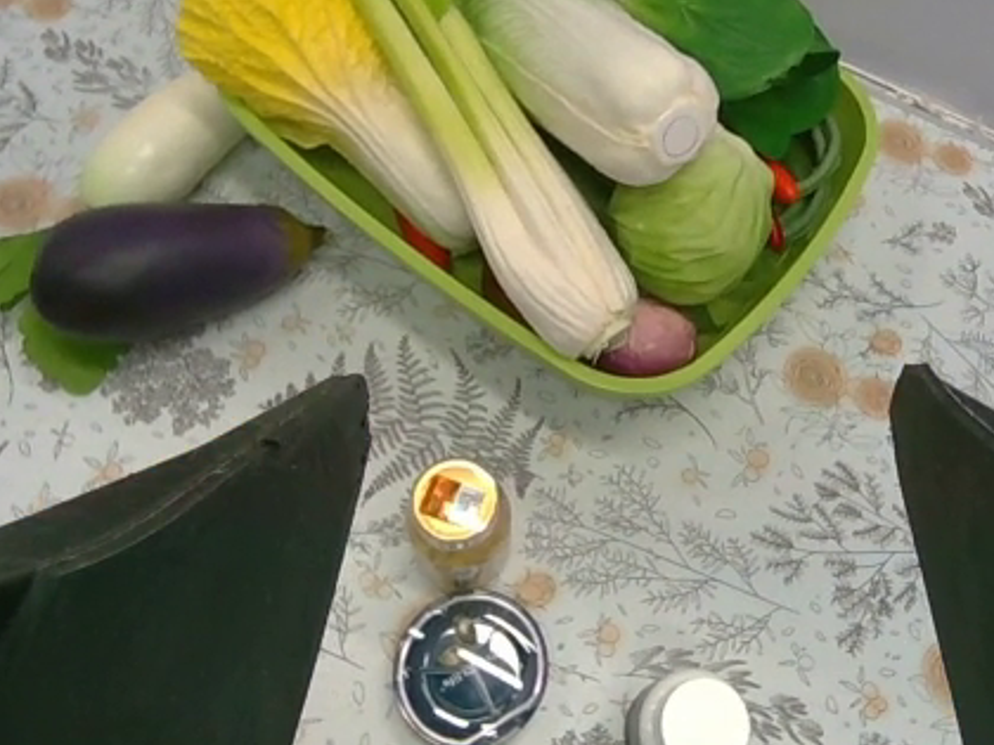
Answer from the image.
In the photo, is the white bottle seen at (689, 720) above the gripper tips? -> No
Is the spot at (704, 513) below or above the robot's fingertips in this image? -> Below
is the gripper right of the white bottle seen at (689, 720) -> No
